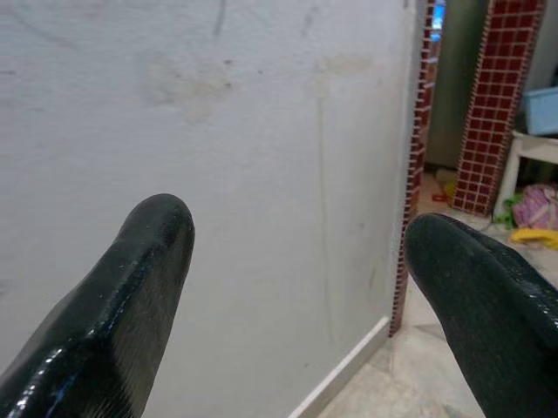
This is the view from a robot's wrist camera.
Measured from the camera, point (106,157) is 35.8 cm away.
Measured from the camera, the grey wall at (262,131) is 49.9 cm away.
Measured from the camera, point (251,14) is 42.9 cm away.
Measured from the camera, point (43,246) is 34.0 cm away.
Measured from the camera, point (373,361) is 100.2 cm away.
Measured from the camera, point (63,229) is 34.8 cm away.
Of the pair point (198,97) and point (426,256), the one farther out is point (198,97).
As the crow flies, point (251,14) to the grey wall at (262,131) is 14.6 cm.
